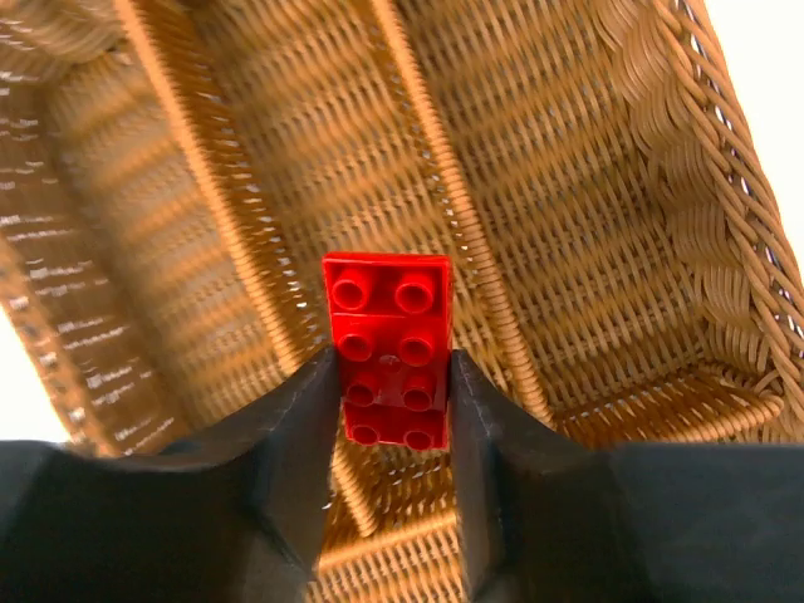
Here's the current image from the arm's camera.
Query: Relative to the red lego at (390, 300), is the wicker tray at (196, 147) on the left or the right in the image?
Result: Left.
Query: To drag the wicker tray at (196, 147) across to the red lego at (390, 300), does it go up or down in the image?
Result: Down.
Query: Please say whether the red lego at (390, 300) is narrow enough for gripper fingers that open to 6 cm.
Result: Yes.
